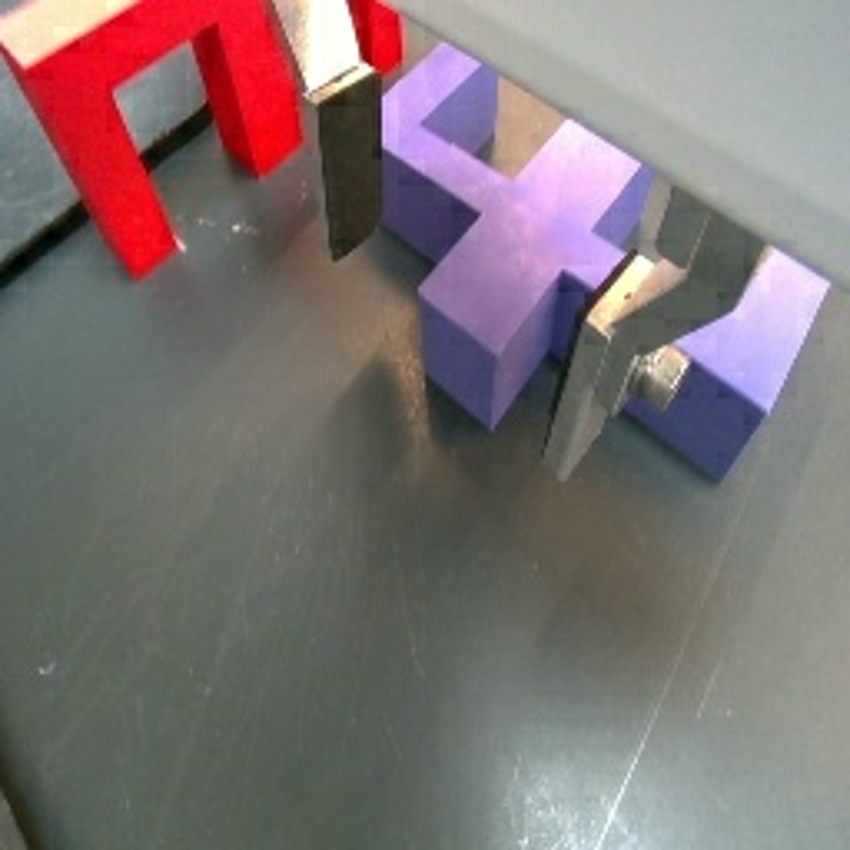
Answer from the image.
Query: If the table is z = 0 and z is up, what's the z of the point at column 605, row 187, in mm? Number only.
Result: 30
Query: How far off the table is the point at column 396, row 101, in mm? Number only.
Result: 30
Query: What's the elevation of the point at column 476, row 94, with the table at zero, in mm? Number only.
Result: 22
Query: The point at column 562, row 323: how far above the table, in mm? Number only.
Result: 15
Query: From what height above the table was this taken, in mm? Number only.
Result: 144
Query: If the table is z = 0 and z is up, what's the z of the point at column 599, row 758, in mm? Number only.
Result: 0
